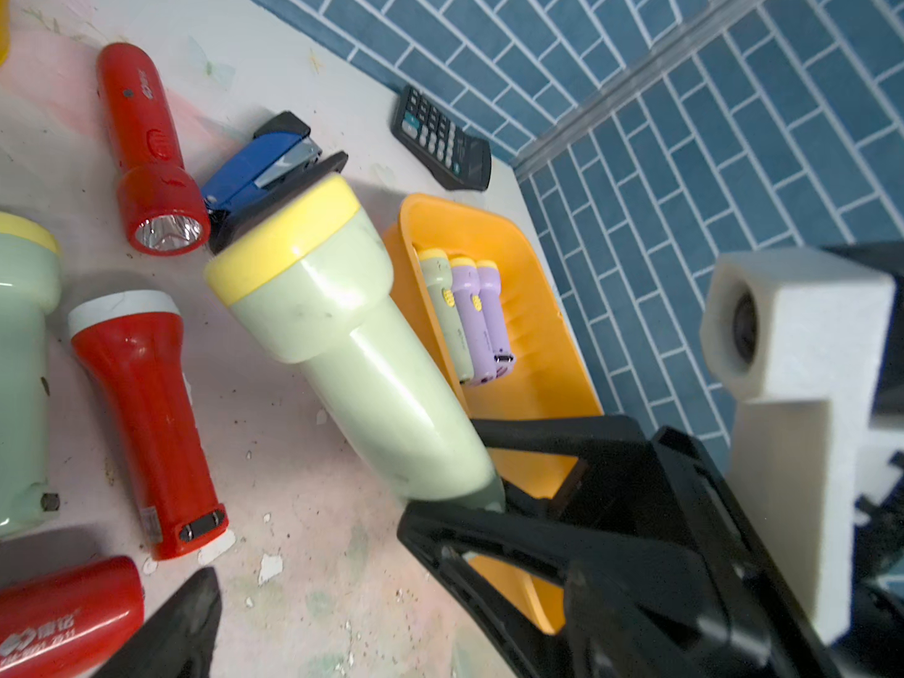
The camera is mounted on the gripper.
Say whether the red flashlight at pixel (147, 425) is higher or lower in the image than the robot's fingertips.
higher

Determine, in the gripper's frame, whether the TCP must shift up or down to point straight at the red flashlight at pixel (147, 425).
down

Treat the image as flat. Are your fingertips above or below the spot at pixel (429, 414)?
below

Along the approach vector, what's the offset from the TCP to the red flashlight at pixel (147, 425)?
0.092 metres

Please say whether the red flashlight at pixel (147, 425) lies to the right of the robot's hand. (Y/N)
N

